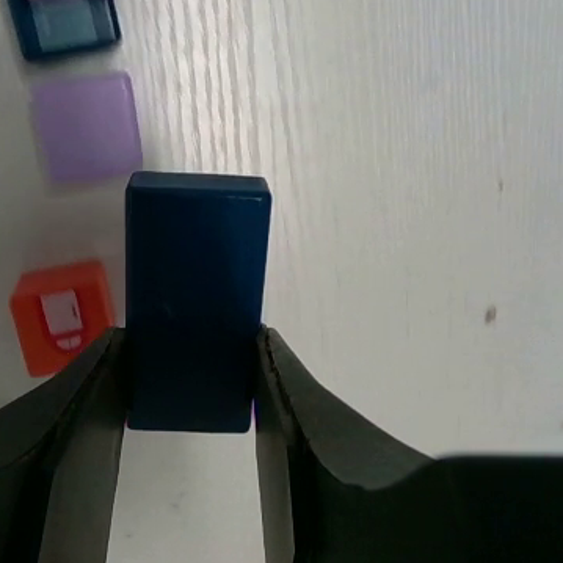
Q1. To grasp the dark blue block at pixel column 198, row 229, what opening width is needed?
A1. I'd put it at 1 in.

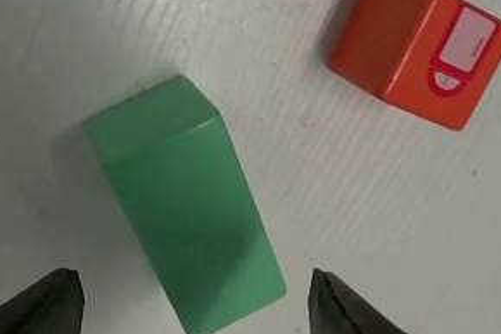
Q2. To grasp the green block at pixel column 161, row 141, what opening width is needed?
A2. I'd put it at 1 in.

